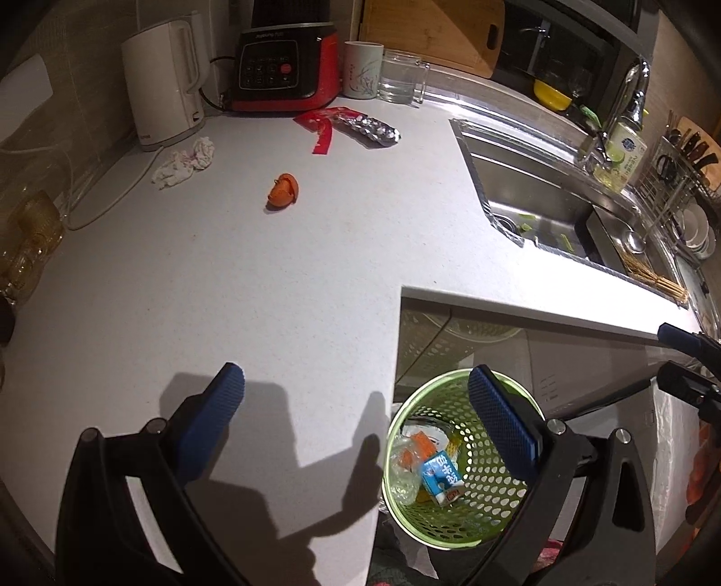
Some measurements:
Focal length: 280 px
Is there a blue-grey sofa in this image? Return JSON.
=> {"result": false}
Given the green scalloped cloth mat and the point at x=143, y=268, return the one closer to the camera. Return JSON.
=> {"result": null}
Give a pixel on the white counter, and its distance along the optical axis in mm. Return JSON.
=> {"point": [225, 271], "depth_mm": 236}
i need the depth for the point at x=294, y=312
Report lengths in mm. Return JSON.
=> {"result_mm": 220}
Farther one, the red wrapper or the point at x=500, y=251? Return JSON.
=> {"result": "red wrapper"}
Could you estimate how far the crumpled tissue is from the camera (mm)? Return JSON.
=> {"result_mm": 324}
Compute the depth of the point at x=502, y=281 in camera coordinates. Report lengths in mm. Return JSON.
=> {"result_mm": 256}
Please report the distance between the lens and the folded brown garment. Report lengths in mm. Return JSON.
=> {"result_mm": null}
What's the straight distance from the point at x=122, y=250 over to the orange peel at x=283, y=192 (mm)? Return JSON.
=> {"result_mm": 211}
